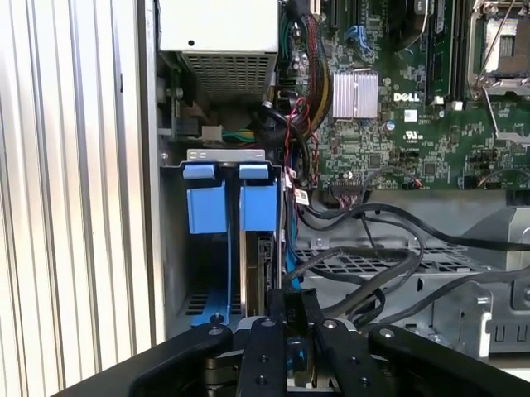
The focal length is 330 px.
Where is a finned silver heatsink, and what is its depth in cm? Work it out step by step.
Location: (354, 93)
Opposite edges: (354, 70), (354, 118)
Span in pixels = 118 - 70 = 48 px
True span ≈ 4.6 cm
Depth = focal length * true span / span in pixels = 330 * 4.6 / 48 = 31.6 cm
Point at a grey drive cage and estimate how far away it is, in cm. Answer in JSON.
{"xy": [223, 155], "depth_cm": 18.5}
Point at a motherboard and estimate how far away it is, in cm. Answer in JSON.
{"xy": [415, 108], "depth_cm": 32.7}
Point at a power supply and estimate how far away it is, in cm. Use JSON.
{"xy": [218, 36], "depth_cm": 17.0}
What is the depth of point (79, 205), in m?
0.33
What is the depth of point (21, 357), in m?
0.34
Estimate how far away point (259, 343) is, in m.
0.09
